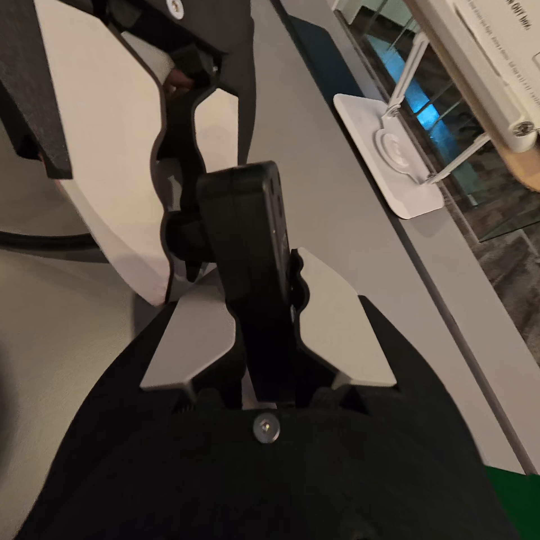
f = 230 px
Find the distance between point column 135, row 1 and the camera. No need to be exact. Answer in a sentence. Looking through the camera, point column 135, row 1 is about 7 cm away.
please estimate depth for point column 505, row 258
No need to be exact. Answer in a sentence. Looking through the camera, point column 505, row 258 is about 226 cm away.
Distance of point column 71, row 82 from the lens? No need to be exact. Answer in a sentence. Point column 71, row 82 has a depth from the camera of 6 cm.
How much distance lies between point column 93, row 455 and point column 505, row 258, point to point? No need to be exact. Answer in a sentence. The real-world distance between point column 93, row 455 and point column 505, row 258 is approximately 325 cm.
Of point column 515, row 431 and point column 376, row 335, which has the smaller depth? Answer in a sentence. Of the two, point column 515, row 431 and point column 376, row 335, the one nearest the camera is point column 376, row 335.
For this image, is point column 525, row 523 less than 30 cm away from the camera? Yes.
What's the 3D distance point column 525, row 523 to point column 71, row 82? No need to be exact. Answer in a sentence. The real-world distance between point column 525, row 523 and point column 71, row 82 is approximately 34 cm.
